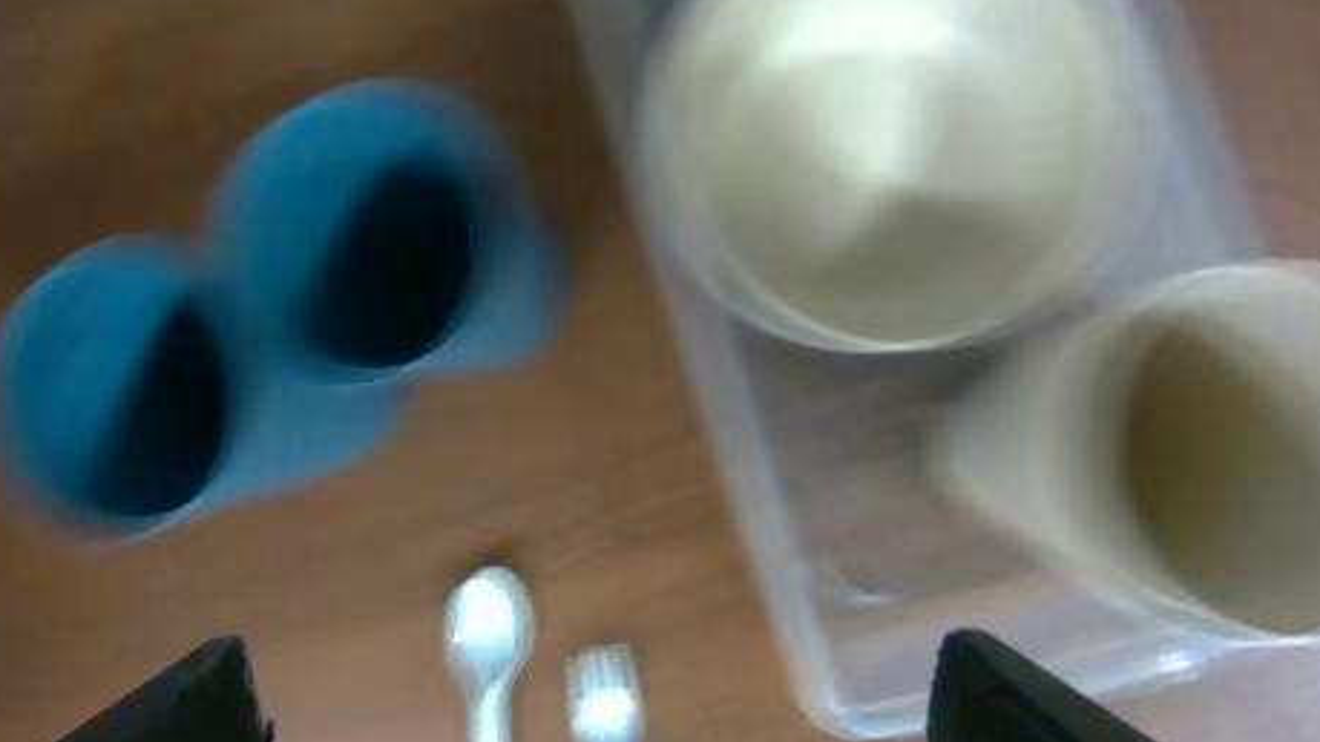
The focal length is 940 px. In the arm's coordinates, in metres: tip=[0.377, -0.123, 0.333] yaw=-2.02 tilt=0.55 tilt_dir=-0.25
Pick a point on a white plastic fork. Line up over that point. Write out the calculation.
White plastic fork: at (599, 671)
Spot straight below the gripper: (691, 485)
Offset right in the picture ≈ -0.042 m
Offset up in the picture ≈ -0.087 m
Picture right, in the arm's axes = (cos(yaw), sin(yaw)) = (cos(-2.02), sin(-2.02)) = (-0.434, -0.901)
Picture up, in the arm's axes = (-sin(yaw), cos(yaw)) = (0.901, -0.434)
Move = offset right * picture right + offset up * picture up = -0.042 * (-0.434, -0.901) + (-0.087) * (0.901, -0.434) = (-0.060, 0.076) m
Goal = tip + move = (0.377, -0.123) + (-0.060, 0.076) = (0.317, -0.047) m
Length of the move = sqrt((-0.060)^2 + 0.076^2) = 0.097 m
Already lined up (within 0.02 m)? 0.097 >= 0.02, so no
